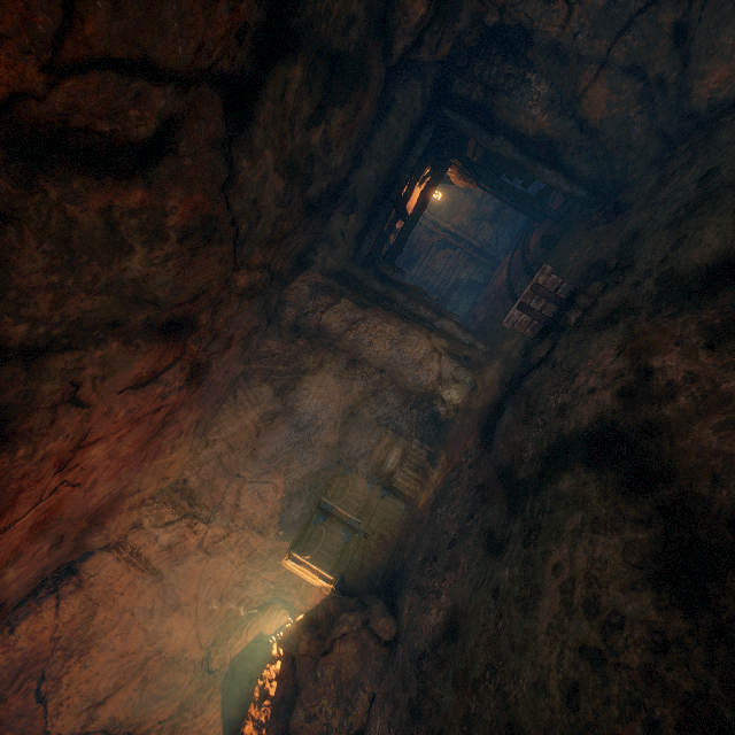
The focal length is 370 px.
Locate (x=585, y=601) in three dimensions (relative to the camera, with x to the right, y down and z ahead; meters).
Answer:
(1.61, 1.73, 2.72)

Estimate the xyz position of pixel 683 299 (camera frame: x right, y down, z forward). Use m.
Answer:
(3.13, -0.68, 3.63)

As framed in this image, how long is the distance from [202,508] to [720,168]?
10.9m

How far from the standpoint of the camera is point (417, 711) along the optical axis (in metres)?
3.91

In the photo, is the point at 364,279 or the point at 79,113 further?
the point at 364,279

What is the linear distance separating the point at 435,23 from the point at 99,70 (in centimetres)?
646

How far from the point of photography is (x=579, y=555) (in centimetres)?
297

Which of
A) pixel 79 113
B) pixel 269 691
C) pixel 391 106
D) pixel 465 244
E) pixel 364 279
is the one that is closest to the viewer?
pixel 79 113

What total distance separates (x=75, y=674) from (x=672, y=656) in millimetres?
9012

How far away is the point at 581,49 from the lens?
6.43m

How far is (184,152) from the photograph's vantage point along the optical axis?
3.31 metres

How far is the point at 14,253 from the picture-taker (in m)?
2.63

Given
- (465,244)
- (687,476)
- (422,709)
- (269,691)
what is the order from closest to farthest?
(687,476)
(422,709)
(269,691)
(465,244)

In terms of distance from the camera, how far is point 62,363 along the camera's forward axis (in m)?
3.72

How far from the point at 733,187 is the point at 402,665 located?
673 cm

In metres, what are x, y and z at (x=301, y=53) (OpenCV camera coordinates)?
(-0.79, -3.78, 4.42)

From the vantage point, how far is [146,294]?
168 inches

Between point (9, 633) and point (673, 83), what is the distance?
13170 mm

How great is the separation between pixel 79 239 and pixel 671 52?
8386 millimetres

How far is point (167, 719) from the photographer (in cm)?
702

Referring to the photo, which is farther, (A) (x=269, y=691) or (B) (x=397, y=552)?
(B) (x=397, y=552)

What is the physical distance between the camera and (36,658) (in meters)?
5.95

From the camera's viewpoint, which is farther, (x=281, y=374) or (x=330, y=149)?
(x=281, y=374)
